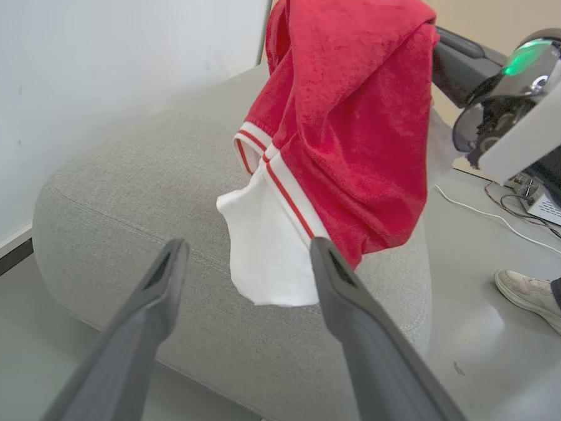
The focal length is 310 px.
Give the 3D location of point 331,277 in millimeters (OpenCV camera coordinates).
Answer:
(14, 19, 89)

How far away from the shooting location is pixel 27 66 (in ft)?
1.60

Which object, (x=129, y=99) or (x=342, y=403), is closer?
(x=342, y=403)

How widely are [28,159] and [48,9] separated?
0.28 m

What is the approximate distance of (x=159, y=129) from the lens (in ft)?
1.61

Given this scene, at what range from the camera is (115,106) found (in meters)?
0.74

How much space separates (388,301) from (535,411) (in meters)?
0.71

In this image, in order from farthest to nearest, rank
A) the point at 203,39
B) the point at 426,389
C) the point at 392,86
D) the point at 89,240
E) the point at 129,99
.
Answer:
the point at 203,39
the point at 129,99
the point at 89,240
the point at 392,86
the point at 426,389

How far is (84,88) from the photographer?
63.0cm

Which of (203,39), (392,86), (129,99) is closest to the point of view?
(392,86)

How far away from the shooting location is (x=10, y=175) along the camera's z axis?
1.717 feet

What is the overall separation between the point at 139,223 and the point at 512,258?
4.487 feet

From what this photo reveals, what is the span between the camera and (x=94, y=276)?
1.201 feet

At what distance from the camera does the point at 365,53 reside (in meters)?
0.19

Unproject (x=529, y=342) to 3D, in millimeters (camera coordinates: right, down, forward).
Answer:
(705, 374, 908)

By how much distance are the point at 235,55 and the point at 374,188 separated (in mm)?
1295

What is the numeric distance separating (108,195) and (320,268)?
35.9cm

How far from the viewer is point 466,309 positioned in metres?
0.96

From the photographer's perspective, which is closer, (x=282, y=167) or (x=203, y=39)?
(x=282, y=167)

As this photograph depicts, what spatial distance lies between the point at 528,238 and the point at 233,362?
1.47m

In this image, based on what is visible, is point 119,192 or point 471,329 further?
point 471,329

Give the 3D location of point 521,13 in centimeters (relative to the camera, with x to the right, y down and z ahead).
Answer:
(74.0, -60.8, 100.8)

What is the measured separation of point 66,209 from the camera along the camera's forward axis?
35.9cm
